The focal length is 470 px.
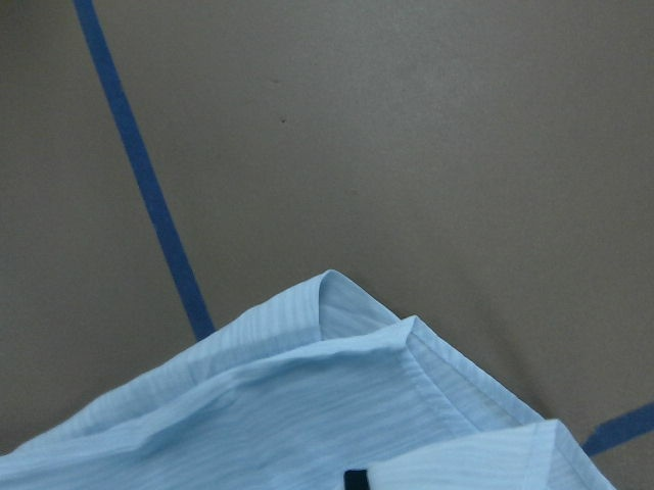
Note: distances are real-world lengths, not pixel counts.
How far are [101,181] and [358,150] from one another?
0.422ft

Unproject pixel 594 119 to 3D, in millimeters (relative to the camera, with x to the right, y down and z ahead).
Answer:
(121, -56, 215)

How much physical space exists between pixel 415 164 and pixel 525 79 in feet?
0.217

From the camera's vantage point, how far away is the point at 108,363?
0.220 meters

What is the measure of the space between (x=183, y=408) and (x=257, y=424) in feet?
0.116

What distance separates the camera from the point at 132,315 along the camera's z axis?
223 millimetres

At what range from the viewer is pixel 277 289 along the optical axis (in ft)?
0.715

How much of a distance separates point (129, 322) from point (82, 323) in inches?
0.93

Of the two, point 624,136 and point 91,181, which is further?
point 91,181

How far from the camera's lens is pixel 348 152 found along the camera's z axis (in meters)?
0.226

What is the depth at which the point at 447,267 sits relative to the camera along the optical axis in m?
0.210

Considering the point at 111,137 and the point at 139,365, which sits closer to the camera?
the point at 139,365

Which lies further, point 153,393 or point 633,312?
point 153,393

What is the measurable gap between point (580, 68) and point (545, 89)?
1.9 cm

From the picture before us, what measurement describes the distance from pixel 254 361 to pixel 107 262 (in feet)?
0.283

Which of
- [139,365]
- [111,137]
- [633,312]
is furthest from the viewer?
[111,137]

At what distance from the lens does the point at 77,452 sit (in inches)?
8.53

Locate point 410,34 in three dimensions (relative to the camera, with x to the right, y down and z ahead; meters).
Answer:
(0.040, -0.103, 0.232)

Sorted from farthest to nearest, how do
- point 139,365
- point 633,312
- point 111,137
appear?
point 111,137 > point 139,365 > point 633,312

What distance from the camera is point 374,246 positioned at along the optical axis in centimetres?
21.6

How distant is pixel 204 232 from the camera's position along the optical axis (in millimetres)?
227

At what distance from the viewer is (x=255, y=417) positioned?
221 millimetres

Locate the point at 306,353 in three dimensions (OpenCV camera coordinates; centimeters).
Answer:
(-1.1, 5.2, 22.4)
